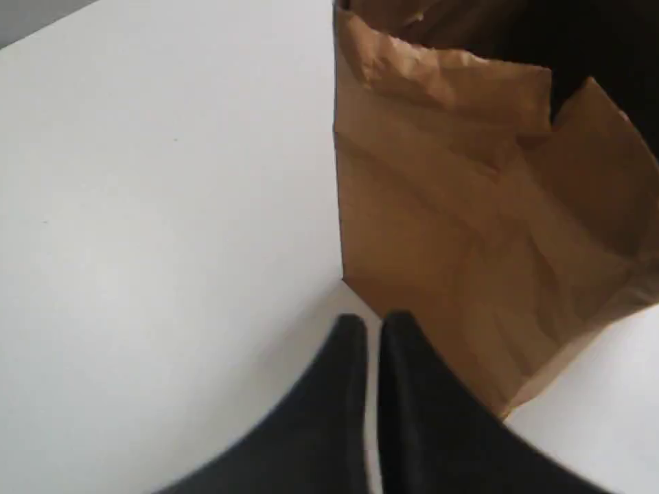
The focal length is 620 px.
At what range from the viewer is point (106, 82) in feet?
1.74

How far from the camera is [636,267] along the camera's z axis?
7.37 inches

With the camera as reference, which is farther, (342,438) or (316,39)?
(316,39)

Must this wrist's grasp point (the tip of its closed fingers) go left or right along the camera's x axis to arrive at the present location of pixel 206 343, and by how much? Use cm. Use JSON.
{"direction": "left", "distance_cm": 9.3}

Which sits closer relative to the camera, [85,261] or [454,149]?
[454,149]

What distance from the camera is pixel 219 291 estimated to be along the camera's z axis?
0.45 metres

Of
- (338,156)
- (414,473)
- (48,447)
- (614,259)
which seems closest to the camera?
(414,473)

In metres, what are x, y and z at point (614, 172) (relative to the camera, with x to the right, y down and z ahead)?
(0.089, -0.023, 0.189)

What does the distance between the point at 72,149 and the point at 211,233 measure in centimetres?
14.1

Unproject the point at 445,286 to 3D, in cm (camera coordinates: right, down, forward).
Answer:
(6.1, 2.1, 32.4)

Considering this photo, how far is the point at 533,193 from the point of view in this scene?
0.21 meters

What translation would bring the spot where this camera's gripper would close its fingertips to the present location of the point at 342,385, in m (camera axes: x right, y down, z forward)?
(-0.007, -0.003, -0.033)

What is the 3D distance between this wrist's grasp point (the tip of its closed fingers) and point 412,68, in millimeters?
118

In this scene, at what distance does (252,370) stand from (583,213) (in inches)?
11.13

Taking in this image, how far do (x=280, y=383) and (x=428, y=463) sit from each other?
1.200 feet

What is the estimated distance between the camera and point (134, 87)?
0.53 meters

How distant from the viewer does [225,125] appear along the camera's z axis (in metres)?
0.50

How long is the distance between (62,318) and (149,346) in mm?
68

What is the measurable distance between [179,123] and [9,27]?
206 mm

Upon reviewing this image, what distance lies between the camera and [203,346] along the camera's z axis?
1.439ft

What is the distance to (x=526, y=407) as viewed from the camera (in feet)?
1.33

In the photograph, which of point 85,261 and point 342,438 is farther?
point 85,261

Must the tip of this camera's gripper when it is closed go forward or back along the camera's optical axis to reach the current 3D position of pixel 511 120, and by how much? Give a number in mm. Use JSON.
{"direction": "forward", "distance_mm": 82}

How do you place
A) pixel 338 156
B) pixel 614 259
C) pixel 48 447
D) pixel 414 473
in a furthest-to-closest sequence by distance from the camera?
pixel 48 447
pixel 338 156
pixel 614 259
pixel 414 473

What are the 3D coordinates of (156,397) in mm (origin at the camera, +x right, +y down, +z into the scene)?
(-115, 100, 429)

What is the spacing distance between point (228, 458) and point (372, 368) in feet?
0.11

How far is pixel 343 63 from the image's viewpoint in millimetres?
213
